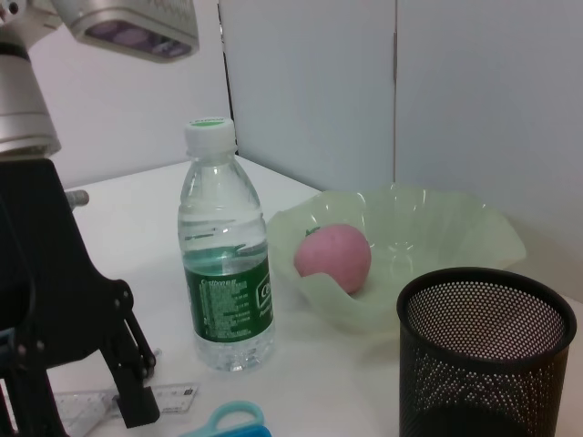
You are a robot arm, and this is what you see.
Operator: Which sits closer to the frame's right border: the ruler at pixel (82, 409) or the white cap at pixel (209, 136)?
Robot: The white cap
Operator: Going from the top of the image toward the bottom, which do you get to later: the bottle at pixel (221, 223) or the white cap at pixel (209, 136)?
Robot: The bottle
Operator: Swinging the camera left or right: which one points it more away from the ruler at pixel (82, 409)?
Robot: Right
